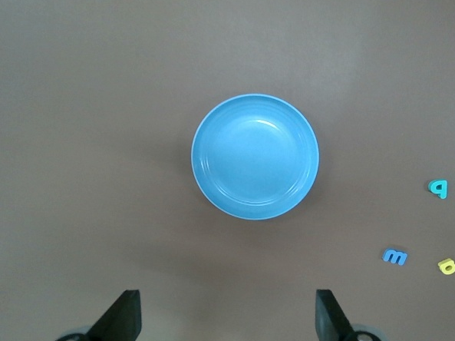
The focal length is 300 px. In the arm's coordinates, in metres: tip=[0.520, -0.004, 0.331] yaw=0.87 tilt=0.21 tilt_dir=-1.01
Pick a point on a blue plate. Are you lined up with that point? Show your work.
Blue plate: pixel (255, 151)
Going straight down, the gripper lands at: (254, 163)
Gap right in the picture ≈ 0.001 m
Gap up in the picture ≈ 0.019 m
Picture right, in the arm's axes = (cos(yaw), sin(yaw)) = (cos(0.87), sin(0.87)) = (0.645, 0.764)
Picture up, in the arm's axes = (-sin(yaw), cos(yaw)) = (-0.764, 0.645)
Move = gap right · picture right + gap up · picture up = 0.001 · (0.645, 0.764) + 0.019 · (-0.764, 0.645) = (-0.014, 0.013) m
Target = tip + move = (0.520, -0.004) + (-0.014, 0.013) = (0.506, 0.009) m
Distance to move = √((-0.014)² + 0.013²) = 0.019 m
Lined up (within 0.02 m)? 0.019 < 0.02, so yes
